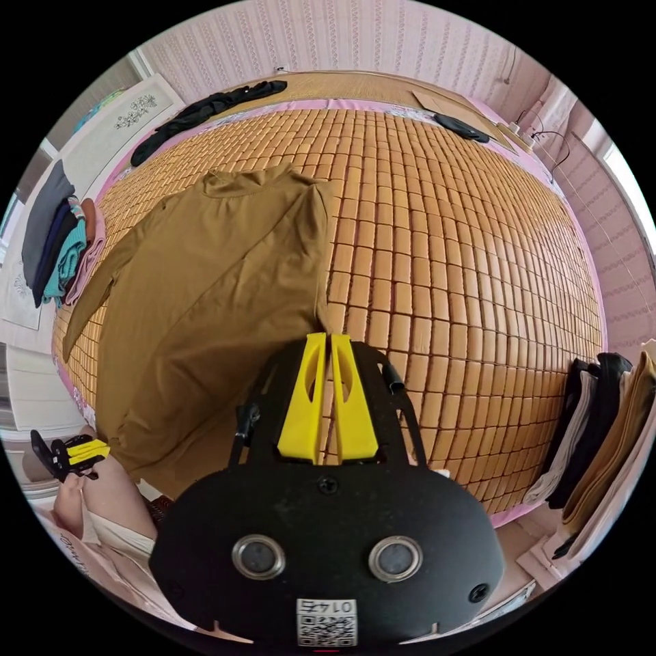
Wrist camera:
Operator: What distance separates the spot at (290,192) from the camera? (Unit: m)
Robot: 0.243 m
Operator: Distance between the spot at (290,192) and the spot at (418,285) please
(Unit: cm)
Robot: 23.2 cm
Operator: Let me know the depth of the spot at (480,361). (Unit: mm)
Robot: 191 mm
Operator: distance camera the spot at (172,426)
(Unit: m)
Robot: 0.191 m
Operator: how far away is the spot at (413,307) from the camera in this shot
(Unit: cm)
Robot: 20.7 cm
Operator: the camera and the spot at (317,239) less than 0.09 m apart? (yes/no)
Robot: No
